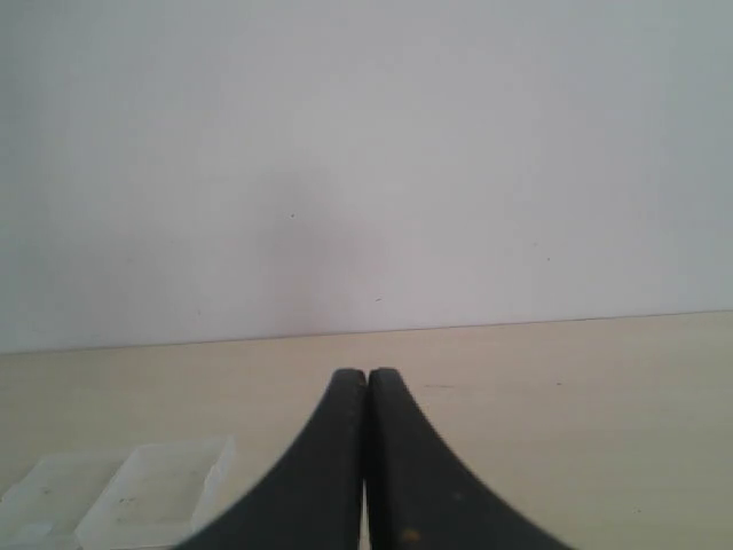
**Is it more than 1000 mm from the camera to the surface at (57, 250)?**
No

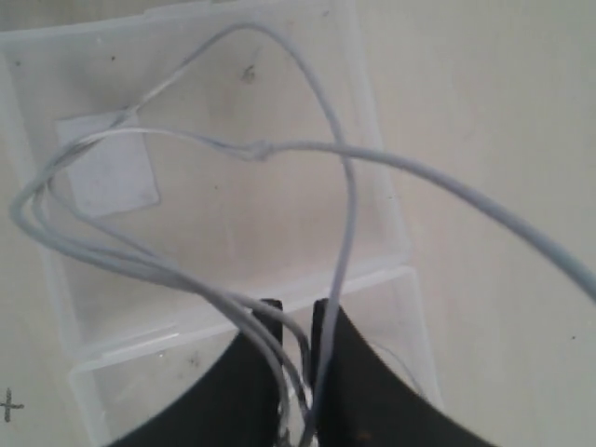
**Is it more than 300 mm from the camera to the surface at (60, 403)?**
No

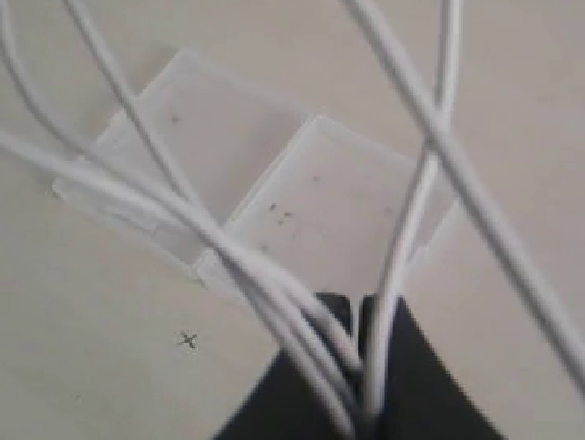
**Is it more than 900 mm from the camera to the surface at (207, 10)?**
No

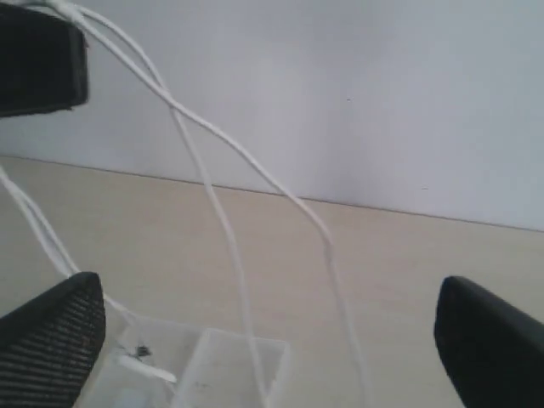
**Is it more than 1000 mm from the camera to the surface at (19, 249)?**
No

